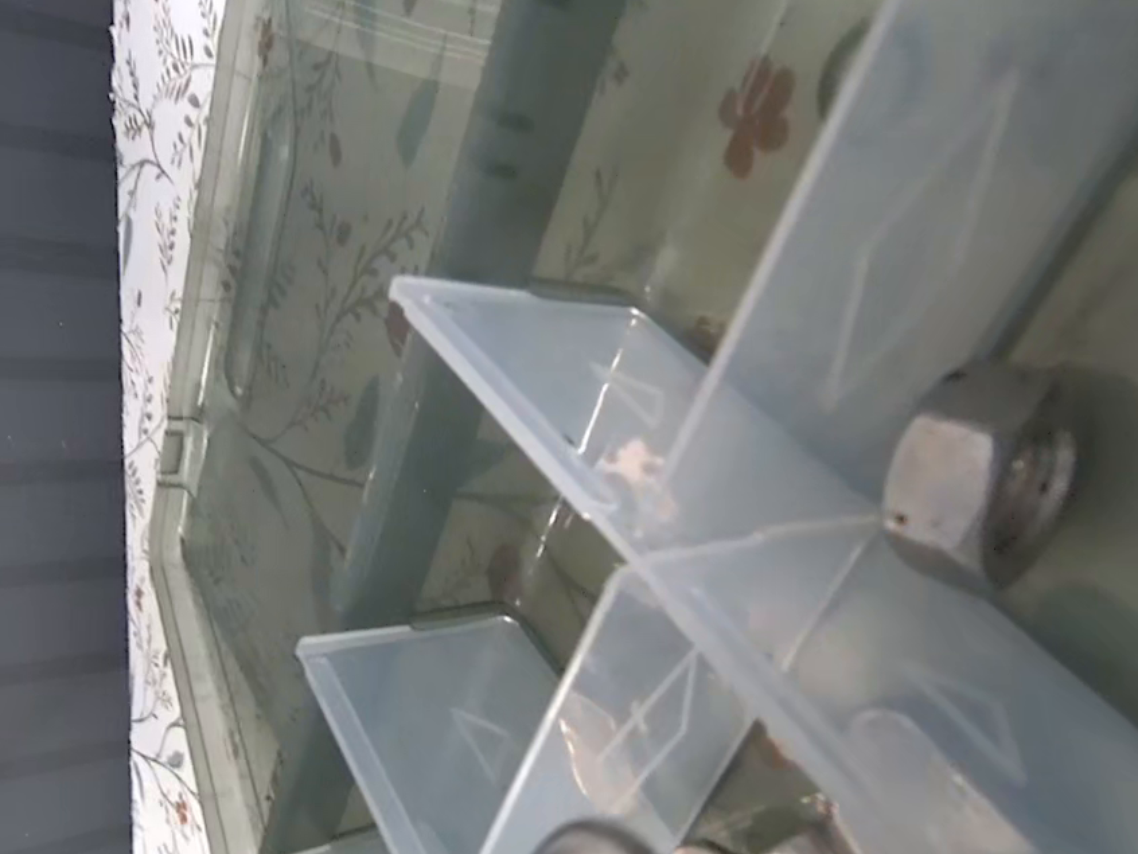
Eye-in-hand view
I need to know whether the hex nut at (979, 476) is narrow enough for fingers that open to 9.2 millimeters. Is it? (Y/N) N
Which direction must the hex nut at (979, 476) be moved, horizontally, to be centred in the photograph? left
